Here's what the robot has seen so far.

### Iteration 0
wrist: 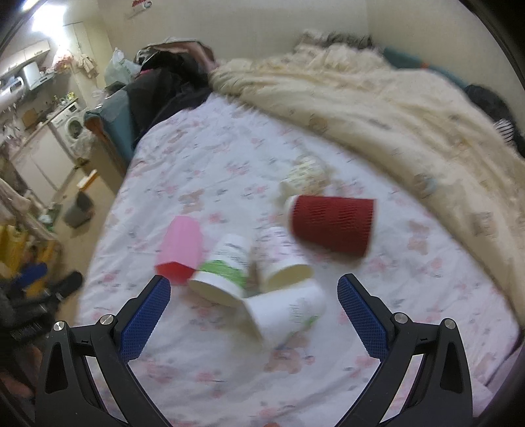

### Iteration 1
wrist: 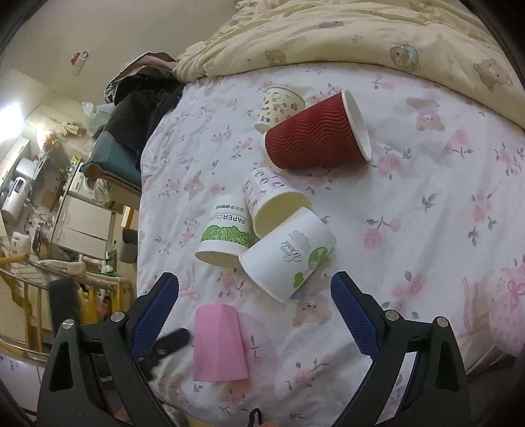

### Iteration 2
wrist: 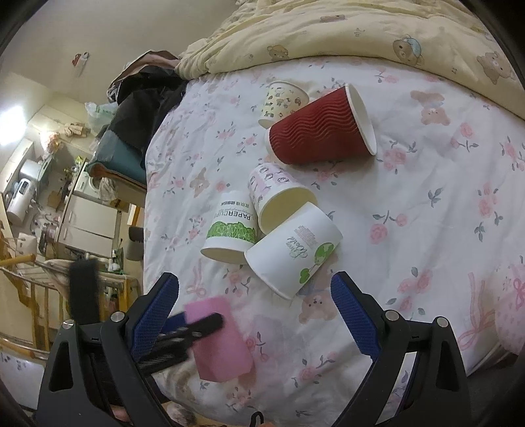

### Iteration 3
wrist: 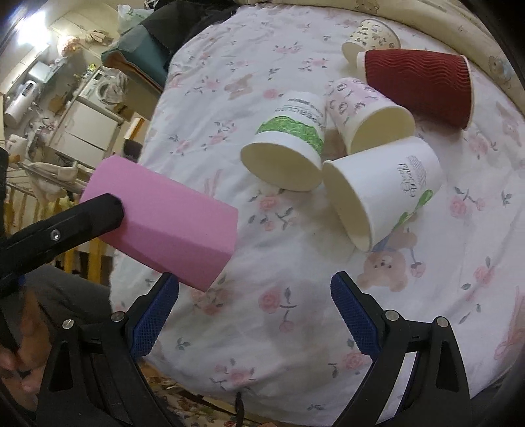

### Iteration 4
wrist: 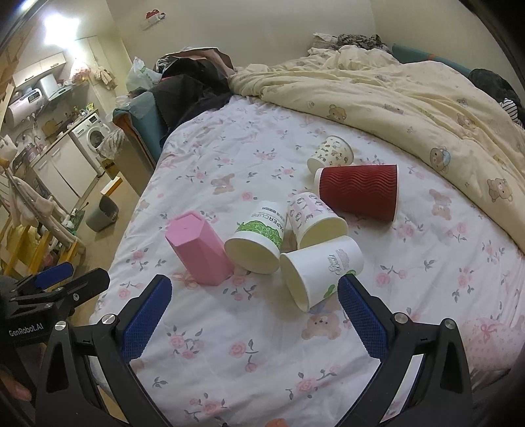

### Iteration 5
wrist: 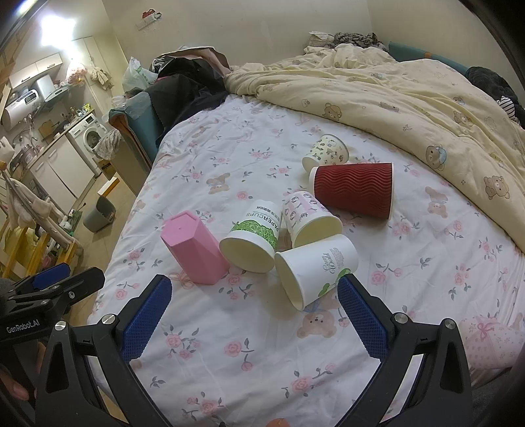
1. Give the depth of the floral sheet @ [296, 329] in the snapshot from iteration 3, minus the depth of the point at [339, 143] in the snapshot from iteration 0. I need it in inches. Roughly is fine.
-11 inches
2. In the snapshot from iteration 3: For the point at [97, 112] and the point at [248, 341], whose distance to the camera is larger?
the point at [97, 112]
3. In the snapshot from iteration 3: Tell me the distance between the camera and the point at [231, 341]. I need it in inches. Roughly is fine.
around 7 inches
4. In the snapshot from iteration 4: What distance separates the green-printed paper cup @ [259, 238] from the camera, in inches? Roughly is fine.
around 9 inches
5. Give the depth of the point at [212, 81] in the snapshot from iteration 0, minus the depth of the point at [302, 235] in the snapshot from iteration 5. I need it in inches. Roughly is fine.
23 inches
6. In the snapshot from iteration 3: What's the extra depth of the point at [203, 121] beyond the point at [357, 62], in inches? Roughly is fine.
around 6 inches
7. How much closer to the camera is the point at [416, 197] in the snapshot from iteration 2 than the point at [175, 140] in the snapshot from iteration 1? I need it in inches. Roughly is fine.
14 inches
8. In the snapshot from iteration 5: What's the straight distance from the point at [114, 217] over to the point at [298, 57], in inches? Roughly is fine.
around 69 inches
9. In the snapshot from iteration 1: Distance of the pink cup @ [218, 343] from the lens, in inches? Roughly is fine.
around 8 inches
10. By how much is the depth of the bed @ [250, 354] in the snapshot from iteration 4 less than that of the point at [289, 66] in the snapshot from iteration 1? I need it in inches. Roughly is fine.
6 inches
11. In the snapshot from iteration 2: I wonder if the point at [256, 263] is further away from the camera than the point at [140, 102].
no
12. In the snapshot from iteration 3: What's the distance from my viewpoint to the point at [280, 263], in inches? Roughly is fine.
around 7 inches
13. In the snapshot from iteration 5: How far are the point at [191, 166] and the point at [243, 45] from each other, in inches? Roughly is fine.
around 53 inches
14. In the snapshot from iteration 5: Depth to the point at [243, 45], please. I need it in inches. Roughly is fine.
around 44 inches
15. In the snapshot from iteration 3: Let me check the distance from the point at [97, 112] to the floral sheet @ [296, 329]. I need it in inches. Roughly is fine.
around 116 inches
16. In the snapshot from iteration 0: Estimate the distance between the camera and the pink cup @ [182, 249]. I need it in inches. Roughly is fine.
around 10 inches
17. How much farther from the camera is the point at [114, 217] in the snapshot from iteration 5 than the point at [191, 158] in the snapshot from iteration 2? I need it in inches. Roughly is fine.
34 inches
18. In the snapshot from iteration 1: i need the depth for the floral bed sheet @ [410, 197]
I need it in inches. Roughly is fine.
around 7 inches
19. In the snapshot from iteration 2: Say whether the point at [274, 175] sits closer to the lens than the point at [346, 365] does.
no
